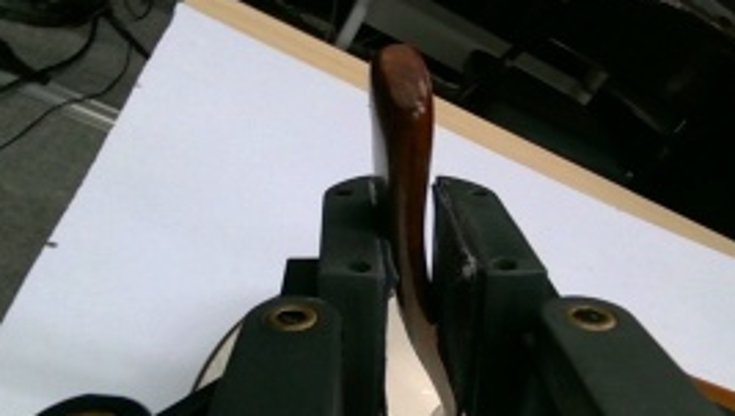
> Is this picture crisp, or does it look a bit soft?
It looks a bit soft, with fine detail blurred.
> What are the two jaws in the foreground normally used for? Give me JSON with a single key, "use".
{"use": "gripping and holding objects"}
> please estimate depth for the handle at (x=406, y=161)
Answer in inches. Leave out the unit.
3.3
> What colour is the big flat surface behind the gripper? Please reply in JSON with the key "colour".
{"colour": "white"}
